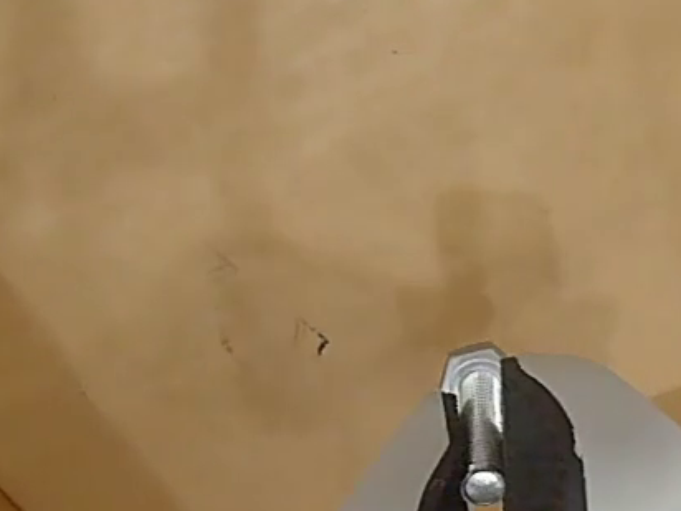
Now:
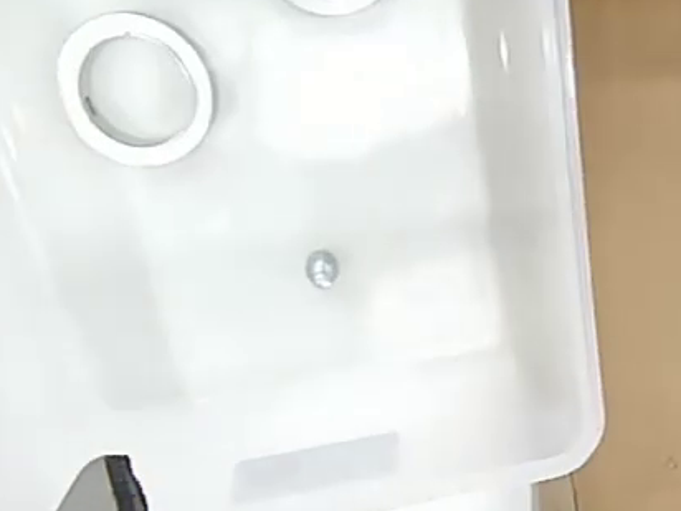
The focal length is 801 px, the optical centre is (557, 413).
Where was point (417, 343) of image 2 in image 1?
out of view
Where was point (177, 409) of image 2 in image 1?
out of view
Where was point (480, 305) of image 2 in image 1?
out of view
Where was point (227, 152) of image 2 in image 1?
out of view
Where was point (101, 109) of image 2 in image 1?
out of view
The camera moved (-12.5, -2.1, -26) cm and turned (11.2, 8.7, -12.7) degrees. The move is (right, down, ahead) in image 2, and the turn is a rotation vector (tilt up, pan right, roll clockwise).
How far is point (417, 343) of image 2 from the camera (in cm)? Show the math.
In image 1: out of view, so can't triangulate
Depth by eye ~ 34.2 cm
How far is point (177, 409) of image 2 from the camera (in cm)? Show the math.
In image 1: out of view, so can't triangulate
Depth by eye ~ 32.8 cm
